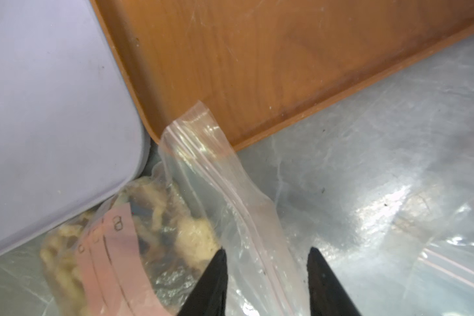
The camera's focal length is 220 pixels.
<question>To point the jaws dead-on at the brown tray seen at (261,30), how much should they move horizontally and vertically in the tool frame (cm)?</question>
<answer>0.4 cm to the left, then 8.3 cm up.</answer>
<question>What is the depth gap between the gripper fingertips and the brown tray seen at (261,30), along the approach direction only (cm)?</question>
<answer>6.5 cm.</answer>
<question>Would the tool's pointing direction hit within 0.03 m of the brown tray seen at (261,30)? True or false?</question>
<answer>False.</answer>
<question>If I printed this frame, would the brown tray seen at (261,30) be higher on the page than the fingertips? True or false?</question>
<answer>True.</answer>
